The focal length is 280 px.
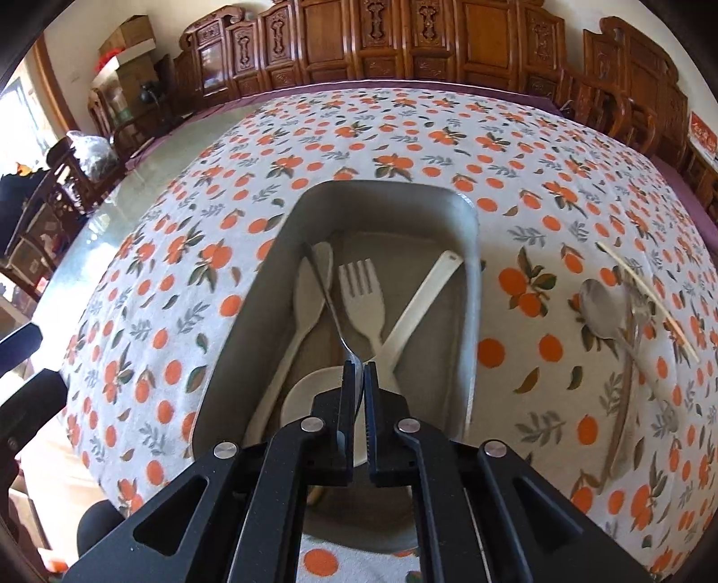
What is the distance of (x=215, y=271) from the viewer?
0.23 meters

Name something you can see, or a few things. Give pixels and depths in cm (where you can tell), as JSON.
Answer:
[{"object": "grey metal tray", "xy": [471, 250]}, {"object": "metal fork", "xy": [624, 451]}, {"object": "cream fork", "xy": [363, 295], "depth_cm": 18.7}, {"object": "metal spoon", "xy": [325, 292], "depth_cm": 19.0}, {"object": "white ladle-like spoon", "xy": [422, 305], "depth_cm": 17.9}, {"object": "wooden chopstick", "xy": [650, 292]}]

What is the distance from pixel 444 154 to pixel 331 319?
25.2cm

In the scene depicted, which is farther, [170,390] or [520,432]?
[170,390]

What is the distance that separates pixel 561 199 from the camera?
0.768 ft

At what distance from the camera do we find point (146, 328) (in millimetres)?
212

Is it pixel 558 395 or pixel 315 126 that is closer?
pixel 558 395

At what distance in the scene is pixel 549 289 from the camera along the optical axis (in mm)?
181

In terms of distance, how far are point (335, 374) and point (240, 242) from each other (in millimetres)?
177

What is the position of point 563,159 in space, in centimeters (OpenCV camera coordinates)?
(30.2, -21.0, 28.0)

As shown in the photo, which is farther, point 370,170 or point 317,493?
point 370,170

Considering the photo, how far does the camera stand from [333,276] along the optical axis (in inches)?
7.96

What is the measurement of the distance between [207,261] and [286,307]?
0.401 feet

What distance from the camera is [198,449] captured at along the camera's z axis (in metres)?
0.10

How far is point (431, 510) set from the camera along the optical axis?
0.04 meters

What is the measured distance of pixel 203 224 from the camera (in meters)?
0.28

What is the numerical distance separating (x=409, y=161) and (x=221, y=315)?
258mm

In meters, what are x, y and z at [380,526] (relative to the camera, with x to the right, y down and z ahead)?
(0.013, 0.126, 0.117)
